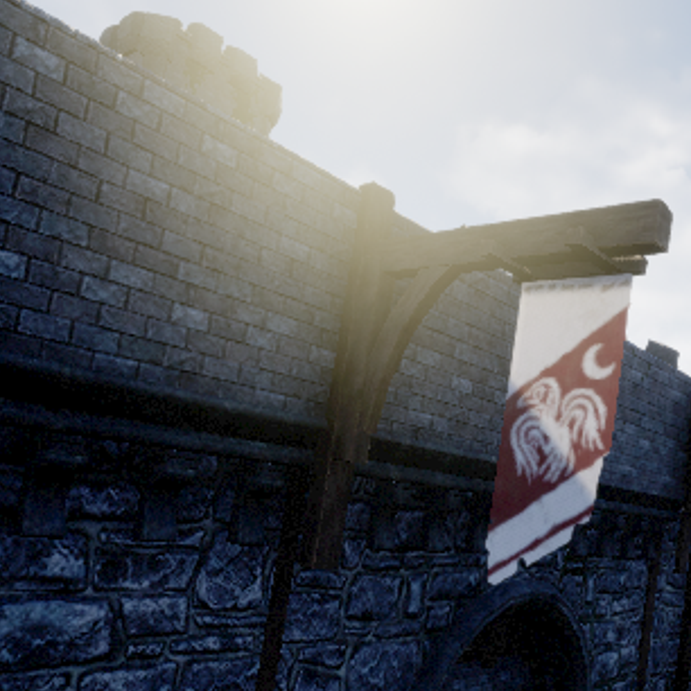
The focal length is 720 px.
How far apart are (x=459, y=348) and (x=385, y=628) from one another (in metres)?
3.66

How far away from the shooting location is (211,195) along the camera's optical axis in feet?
21.9

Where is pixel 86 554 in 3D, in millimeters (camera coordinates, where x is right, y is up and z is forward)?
(-2187, -1820, 6316)

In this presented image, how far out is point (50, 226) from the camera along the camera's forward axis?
575 cm

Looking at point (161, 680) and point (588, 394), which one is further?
point (161, 680)

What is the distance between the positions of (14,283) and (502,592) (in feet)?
25.5

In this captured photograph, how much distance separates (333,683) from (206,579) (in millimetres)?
2326

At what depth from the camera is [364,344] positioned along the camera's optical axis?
7298 mm

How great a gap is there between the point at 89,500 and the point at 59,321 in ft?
5.27

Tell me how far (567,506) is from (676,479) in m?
9.46

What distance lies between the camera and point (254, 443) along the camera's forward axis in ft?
23.0

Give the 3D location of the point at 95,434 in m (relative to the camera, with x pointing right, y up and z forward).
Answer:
(-1.96, -0.75, 5.98)

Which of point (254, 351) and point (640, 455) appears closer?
point (254, 351)

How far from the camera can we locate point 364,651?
8526 millimetres

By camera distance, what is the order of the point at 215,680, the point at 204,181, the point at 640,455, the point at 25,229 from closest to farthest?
the point at 25,229 < the point at 204,181 < the point at 215,680 < the point at 640,455

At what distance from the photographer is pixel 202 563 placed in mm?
7047

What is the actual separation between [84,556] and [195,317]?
225 cm

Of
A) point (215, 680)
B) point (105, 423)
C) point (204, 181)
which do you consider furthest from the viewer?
point (215, 680)

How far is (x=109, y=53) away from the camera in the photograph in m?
6.11

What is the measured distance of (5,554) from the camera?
589 centimetres

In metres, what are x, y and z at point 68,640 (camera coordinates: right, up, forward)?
(-2.32, -2.52, 6.18)

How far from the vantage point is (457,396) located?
9.03m

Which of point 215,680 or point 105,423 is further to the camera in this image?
point 215,680
